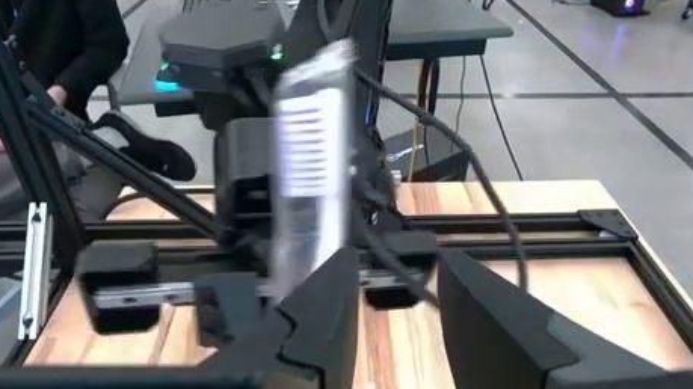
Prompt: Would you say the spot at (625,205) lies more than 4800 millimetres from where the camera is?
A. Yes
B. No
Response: B

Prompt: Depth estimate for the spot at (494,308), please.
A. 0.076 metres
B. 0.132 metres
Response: A

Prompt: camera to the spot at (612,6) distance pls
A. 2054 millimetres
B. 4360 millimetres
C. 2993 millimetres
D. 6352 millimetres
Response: B

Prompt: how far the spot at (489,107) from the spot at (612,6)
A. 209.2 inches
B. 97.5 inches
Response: B

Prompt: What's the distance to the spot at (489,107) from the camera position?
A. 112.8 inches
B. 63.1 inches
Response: A

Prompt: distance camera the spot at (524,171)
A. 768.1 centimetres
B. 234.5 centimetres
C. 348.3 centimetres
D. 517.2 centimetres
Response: B

